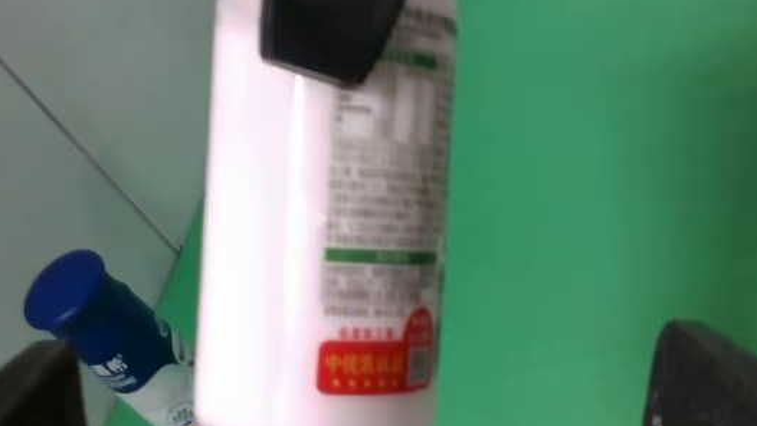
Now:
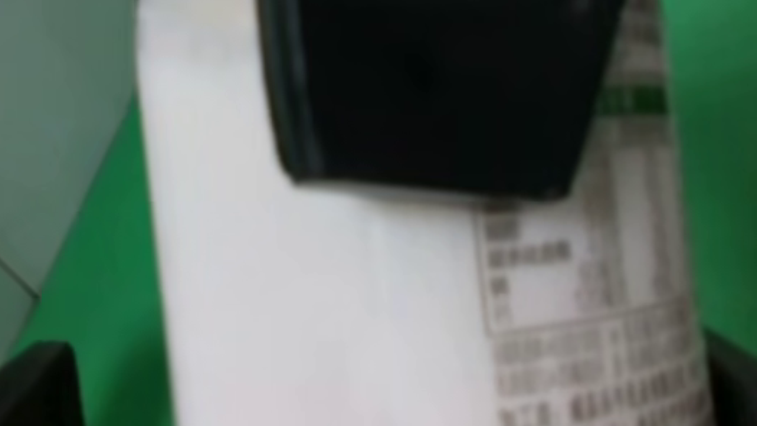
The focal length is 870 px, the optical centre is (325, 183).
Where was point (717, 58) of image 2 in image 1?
[734, 153]
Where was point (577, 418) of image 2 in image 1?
moved
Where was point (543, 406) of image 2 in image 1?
moved
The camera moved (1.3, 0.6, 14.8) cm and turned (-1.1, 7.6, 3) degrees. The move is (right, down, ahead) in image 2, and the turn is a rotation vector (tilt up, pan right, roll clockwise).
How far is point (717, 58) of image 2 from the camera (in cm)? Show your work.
In image 1: (734, 153)
Lens distortion: small
Corrected for the turn = (734, 153) rotated by (1.1, -7.6, -3) degrees = (599, 121)
Disparity in x = 599 - 717 = -118 px
Pixels from centre = 599 - 325 = 274 px
Depth = (focal length × move right - pixels from centre × move ahead) / disparity = (870 × 1.3 - 274 × 14.8) / (-118) = (1131 - 4055.2) / (-118) = -2924.2 / (-118) = 24.8 cm
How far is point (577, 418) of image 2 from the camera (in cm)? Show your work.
In image 1: it moved, so can't triangulate
Depth ≈ 6.9 cm
